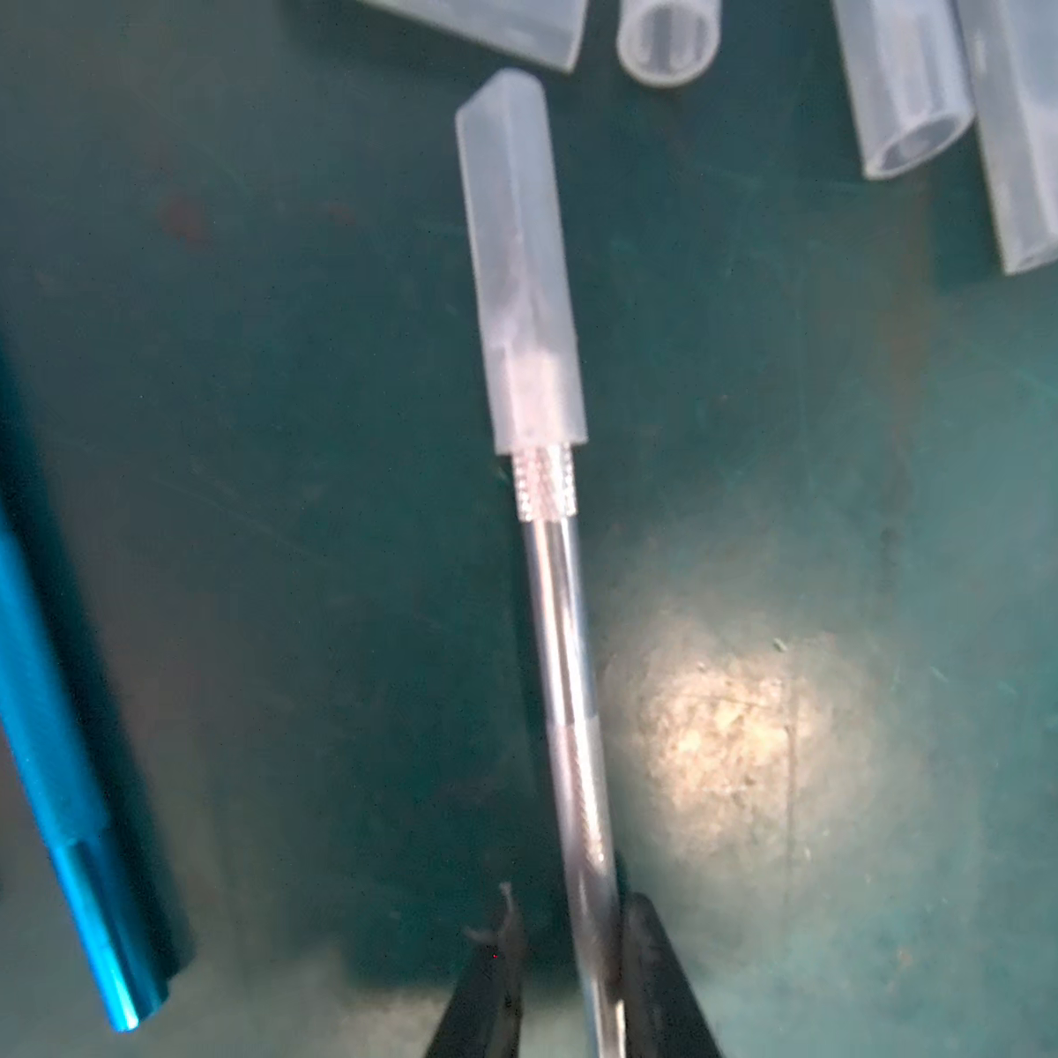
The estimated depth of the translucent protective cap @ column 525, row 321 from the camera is eight centimetres.
